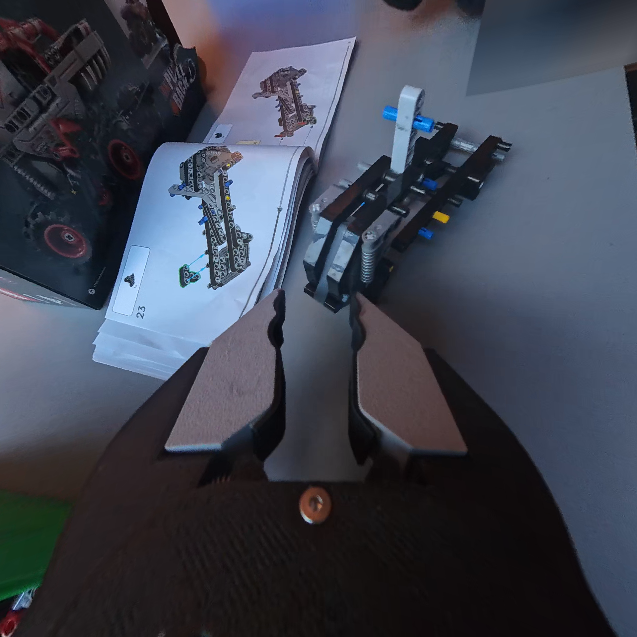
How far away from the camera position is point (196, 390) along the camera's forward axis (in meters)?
0.077

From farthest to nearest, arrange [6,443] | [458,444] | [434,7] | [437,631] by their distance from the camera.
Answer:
[434,7]
[6,443]
[458,444]
[437,631]

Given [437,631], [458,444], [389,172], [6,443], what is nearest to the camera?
[437,631]

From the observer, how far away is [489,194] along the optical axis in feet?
0.630

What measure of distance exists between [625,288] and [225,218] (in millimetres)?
255

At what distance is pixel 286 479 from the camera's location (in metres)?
0.147

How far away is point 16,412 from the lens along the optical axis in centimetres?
19.3

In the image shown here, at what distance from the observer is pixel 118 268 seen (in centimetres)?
22.4

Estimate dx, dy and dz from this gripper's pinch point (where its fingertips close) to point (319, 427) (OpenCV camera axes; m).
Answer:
(0.001, 0.078, 0.003)

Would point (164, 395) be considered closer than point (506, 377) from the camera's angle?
Yes

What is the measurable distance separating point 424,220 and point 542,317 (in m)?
0.089

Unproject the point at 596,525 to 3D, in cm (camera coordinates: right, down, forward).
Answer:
(12.3, 9.2, 11.9)

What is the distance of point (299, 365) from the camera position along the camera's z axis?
0.171 meters

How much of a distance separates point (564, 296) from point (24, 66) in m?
0.344

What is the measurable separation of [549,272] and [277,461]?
0.651 ft

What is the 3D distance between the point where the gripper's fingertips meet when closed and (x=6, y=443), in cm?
24.1

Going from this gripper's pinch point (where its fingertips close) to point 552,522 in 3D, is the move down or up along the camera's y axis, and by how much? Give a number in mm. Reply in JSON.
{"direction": "down", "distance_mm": 54}

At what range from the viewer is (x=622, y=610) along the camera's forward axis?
108mm

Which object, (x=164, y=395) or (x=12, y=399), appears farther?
(x=12, y=399)

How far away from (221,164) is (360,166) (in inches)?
4.17

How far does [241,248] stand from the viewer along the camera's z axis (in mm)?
194

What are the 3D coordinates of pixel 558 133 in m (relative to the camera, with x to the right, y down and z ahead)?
(0.181, -0.139, 0.201)

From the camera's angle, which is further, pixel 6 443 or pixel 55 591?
pixel 6 443

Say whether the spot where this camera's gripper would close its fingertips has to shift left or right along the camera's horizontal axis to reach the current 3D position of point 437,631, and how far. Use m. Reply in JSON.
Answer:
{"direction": "right", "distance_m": 0.017}

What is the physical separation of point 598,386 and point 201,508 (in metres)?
0.188

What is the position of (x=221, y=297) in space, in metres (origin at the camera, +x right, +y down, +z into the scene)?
(-0.069, -0.015, 0.189)

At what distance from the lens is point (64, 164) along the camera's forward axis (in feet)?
0.592
